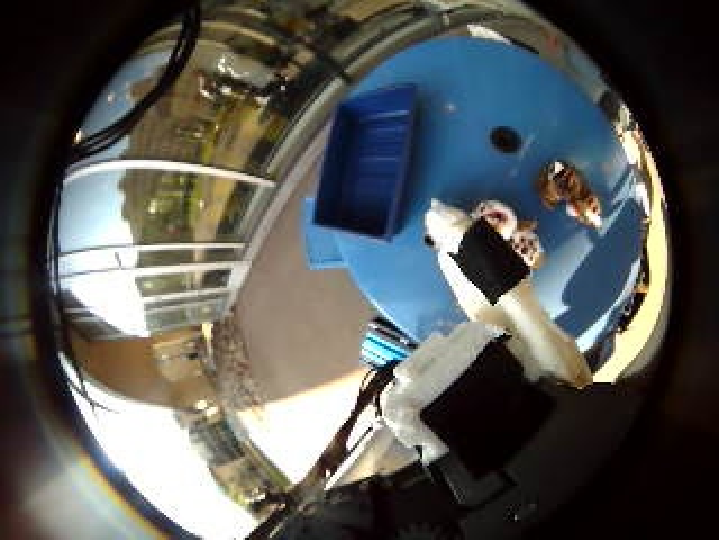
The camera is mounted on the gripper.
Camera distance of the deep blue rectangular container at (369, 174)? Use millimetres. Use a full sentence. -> The deep blue rectangular container at (369, 174) appears at a camera distance of 445 mm.
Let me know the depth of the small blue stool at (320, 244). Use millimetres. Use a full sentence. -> As far as I can tell, the small blue stool at (320, 244) is 1005 mm from the camera.
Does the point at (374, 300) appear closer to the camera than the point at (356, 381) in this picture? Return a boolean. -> true
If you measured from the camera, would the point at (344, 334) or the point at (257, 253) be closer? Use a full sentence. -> Between the point at (344, 334) and the point at (257, 253), the one closer to the camera is the point at (344, 334).
